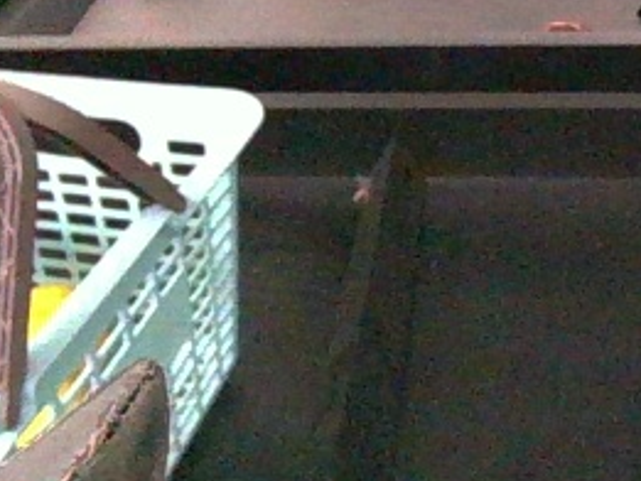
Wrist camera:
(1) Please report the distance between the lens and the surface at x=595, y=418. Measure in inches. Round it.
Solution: Roughly 24 inches.
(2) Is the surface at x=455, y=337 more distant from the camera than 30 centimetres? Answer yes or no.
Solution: yes
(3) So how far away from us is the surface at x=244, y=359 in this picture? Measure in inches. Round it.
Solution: Around 27 inches.
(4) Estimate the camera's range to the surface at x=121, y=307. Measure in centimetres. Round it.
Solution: I'd say 46 centimetres.
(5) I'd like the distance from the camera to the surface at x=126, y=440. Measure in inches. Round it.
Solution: 4 inches.
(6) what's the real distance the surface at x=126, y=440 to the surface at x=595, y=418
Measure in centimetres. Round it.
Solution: Somewhere around 56 centimetres.
